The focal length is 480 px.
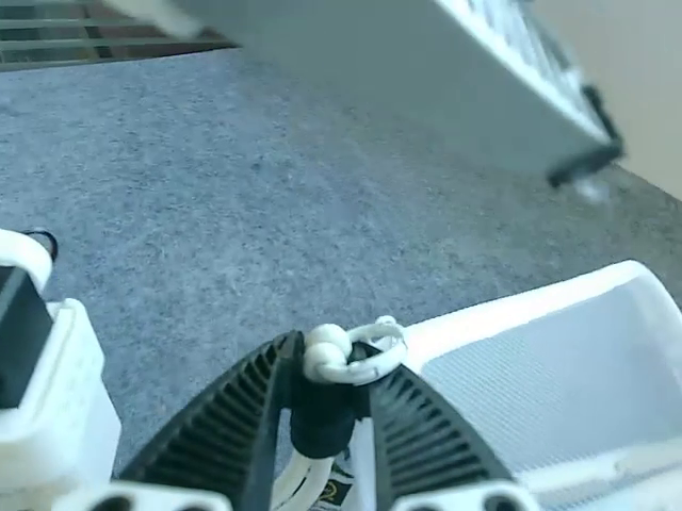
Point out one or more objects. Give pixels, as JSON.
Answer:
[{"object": "pouch wall", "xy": [554, 362]}]

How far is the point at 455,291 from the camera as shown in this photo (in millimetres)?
327

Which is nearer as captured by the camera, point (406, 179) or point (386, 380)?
point (386, 380)

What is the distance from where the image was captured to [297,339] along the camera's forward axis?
118mm

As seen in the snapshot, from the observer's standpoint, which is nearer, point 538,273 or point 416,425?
point 416,425

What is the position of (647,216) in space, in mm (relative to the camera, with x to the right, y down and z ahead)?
(261, -35, 427)

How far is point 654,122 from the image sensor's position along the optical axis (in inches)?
18.07

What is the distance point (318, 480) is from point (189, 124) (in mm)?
401

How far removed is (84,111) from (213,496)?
1.526 ft

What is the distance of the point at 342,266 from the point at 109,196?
18.3 centimetres

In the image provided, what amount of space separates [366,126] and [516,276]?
0.23 metres

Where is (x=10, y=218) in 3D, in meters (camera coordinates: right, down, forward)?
(-0.234, -0.025, 0.328)

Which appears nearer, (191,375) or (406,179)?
(191,375)

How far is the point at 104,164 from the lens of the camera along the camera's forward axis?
38.7cm

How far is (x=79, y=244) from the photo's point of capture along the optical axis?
318 millimetres

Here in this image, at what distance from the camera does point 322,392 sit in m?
0.11

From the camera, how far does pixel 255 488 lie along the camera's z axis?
82mm

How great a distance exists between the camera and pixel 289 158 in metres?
0.43
